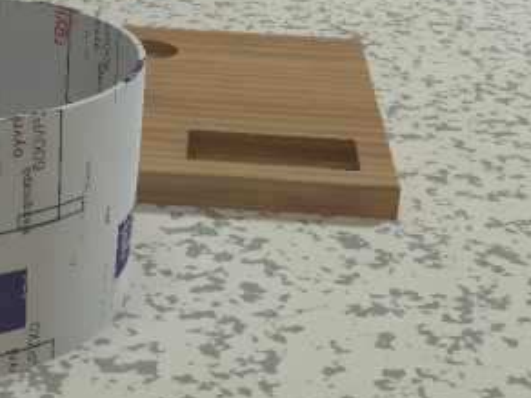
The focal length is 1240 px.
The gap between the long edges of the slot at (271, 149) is 2.6 cm.
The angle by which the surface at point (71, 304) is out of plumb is 4 deg.
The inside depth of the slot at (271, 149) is 0.8 cm.
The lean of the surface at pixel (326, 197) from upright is 0 deg.
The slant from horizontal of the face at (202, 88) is 0 deg.
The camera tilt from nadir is 66 deg.
